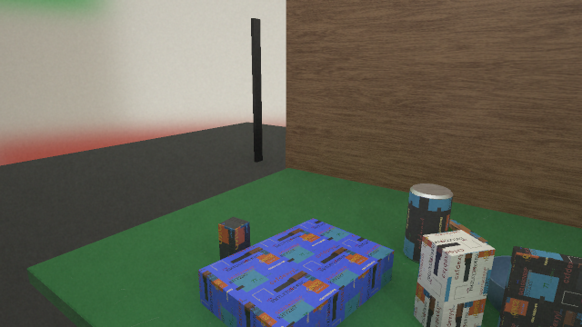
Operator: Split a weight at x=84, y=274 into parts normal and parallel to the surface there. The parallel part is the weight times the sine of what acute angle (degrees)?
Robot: 0
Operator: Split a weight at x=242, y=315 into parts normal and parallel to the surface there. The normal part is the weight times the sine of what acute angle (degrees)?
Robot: 0
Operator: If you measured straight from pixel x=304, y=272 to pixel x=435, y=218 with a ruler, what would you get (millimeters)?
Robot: 233
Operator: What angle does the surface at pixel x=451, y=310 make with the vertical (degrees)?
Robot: 0
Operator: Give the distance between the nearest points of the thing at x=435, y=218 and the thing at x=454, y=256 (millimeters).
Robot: 100
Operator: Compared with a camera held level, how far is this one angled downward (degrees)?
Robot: 16
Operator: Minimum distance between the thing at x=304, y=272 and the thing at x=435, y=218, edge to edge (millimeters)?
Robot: 71
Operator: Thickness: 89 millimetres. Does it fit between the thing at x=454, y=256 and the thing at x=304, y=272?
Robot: nope
